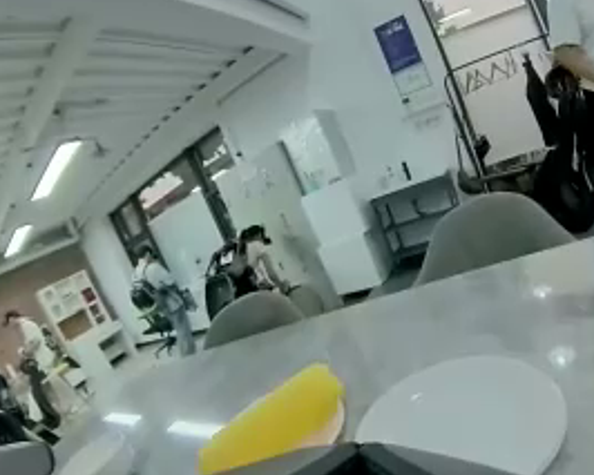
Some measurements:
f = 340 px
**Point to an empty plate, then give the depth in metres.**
(x=463, y=415), 0.2 m

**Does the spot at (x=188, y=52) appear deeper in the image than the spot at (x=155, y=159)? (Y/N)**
N

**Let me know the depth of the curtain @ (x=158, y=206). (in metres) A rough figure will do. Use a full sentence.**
There isn't a curtain in this view.

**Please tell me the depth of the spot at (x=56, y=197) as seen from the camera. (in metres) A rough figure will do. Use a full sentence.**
The spot at (x=56, y=197) appears at a camera distance of 4.7 m.

